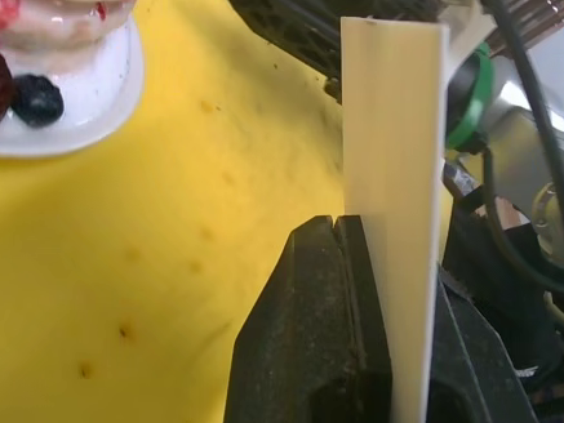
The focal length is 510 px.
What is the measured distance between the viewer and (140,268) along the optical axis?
5.90 inches

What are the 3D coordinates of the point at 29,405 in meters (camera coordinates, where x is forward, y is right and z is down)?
(0.110, -0.053, 0.041)

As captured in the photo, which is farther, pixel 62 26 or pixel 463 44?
pixel 463 44

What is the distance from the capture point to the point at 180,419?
0.135 meters

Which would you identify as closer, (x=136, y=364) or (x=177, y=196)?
(x=136, y=364)

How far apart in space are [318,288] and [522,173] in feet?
0.766

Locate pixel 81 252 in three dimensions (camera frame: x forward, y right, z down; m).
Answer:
(0.139, -0.053, 0.011)

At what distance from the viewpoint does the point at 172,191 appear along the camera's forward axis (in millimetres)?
177

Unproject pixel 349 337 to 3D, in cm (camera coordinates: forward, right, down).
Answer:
(6.2, 0.8, 1.5)

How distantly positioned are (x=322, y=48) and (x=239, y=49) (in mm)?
46

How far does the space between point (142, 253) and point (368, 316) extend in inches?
4.07

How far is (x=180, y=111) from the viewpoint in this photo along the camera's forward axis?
20.3 centimetres

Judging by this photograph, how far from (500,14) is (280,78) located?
130 mm

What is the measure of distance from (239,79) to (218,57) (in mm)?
14

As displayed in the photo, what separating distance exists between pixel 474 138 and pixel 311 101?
9.7 centimetres

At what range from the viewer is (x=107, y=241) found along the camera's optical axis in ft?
0.481

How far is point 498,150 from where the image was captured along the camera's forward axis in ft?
0.883

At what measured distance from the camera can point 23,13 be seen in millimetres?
119

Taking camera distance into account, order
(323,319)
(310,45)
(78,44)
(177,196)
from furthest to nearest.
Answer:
(310,45) → (177,196) → (78,44) → (323,319)

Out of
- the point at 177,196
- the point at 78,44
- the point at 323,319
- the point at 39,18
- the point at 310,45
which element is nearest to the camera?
the point at 323,319

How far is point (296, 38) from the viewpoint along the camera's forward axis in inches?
9.85

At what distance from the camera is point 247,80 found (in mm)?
256
